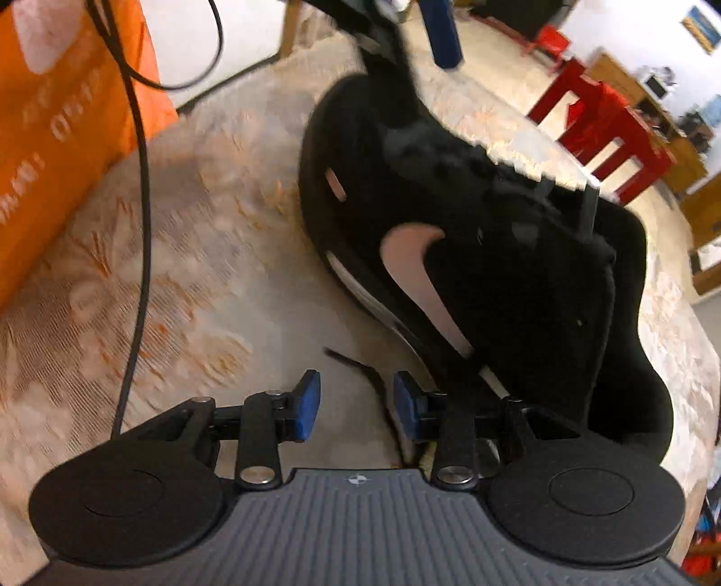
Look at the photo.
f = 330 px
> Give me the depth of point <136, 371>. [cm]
16.9
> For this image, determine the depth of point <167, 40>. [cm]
69.2
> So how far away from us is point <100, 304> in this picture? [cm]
17.5
